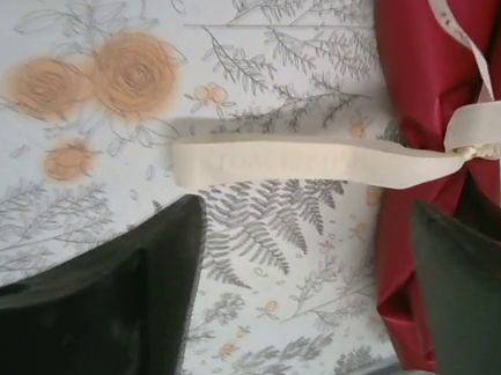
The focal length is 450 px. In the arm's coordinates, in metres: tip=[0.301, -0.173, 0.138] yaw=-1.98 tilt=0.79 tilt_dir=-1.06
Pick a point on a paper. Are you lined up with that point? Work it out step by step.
Paper: pixel (444, 22)
Where the gripper would land, going straight down: (186, 128)
Offset right in the image: about 0.144 m
Offset up in the image: about 0.058 m
Image right, in the arm's axes = (cos(yaw), sin(yaw)) = (cos(-1.98), sin(-1.98)) = (-0.398, -0.917)
Image up, in the arm's axes = (-sin(yaw), cos(yaw)) = (0.917, -0.398)
Move = offset right * image right + offset up * image up = 0.144 * (-0.398, -0.917) + 0.058 * (0.917, -0.398) = (-0.004, -0.155) m
New position = tip + move = (0.301, -0.173) + (-0.004, -0.155) = (0.297, -0.328) m
Distance to move = sqrt((-0.004)^2 + (-0.155)^2) = 0.155 m
Lined up (within 0.02 m)? 0.155 >= 0.02, so no
